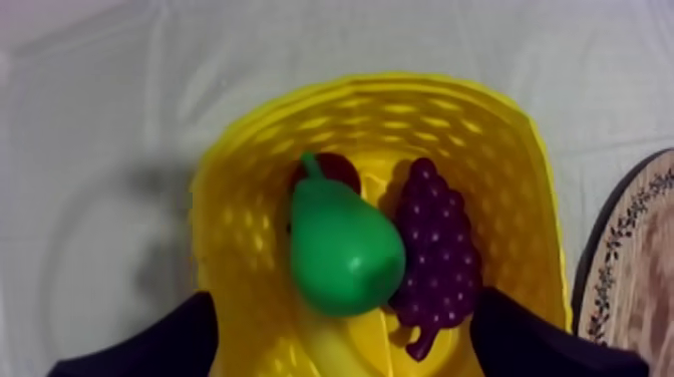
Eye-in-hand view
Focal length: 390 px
Given the surface at x=481, y=26 and the yellow basket @ x=506, y=170, the farther one from the lens is the surface at x=481, y=26.
The distance from the camera to the surface at x=596, y=28 is 31 centimeters.
Along the camera's viewing axis, the surface at x=73, y=334 is 31 centimeters out.
In this image, the depth of the pear @ x=344, y=255 is roughly 22 centimeters.
Taking the surface at x=379, y=256 as the reference, the surface at x=31, y=182 is farther away by 10 centimeters.
Of the surface at x=456, y=281 and the surface at x=89, y=159, nearest the camera position is the surface at x=456, y=281.
